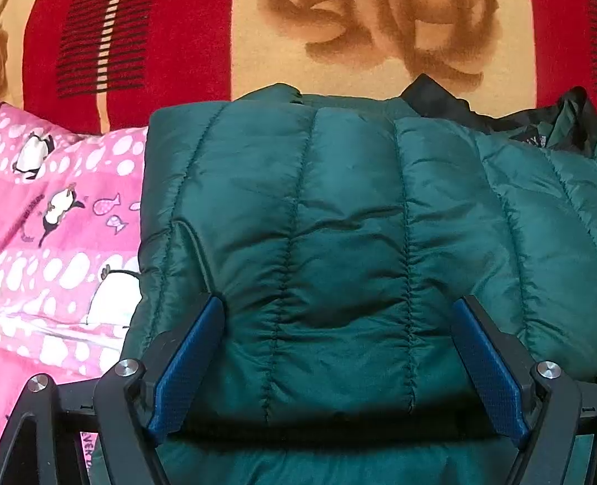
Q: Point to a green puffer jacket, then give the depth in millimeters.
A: <342, 213>, 129 mm
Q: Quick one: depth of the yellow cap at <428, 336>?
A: Not found
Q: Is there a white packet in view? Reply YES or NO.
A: NO
